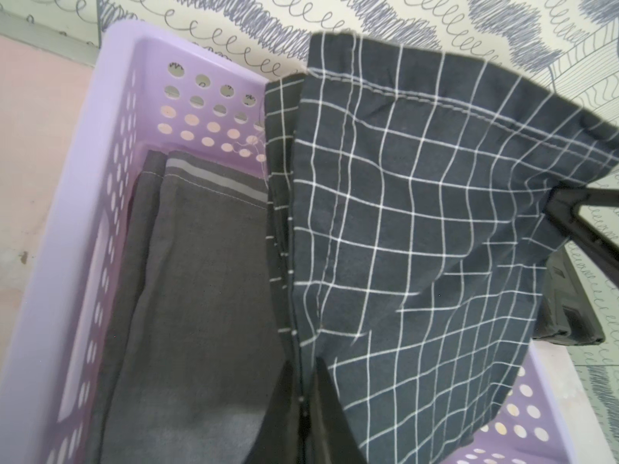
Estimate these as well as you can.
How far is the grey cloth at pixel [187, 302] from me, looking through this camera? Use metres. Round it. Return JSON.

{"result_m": 0.14}

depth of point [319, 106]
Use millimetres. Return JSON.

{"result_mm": 108}

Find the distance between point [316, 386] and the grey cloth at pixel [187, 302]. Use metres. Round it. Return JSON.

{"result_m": 0.09}

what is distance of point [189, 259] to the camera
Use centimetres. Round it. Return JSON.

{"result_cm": 15}

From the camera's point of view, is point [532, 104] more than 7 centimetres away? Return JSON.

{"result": true}

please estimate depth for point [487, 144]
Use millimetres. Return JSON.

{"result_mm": 139}

